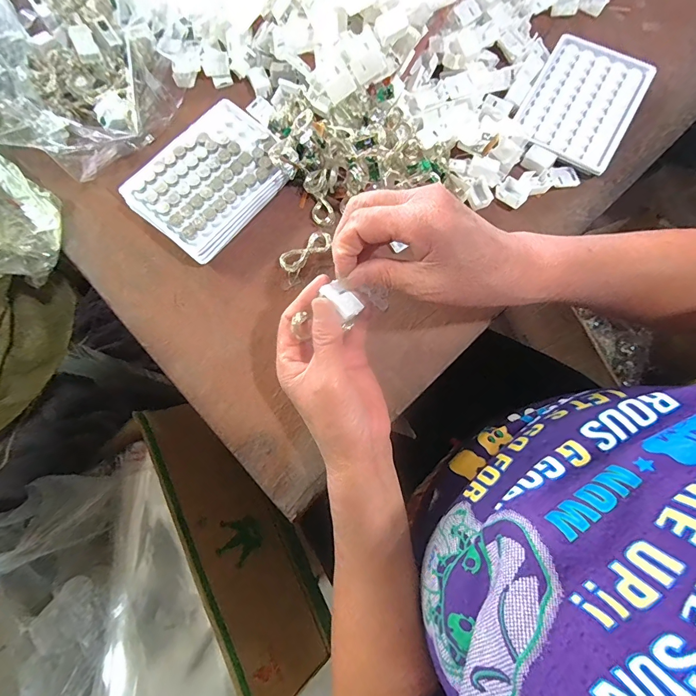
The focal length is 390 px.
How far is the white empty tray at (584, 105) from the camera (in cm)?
36.5
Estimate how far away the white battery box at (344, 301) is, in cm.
25.7
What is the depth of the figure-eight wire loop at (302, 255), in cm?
34.0
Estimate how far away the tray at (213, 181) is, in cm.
34.7
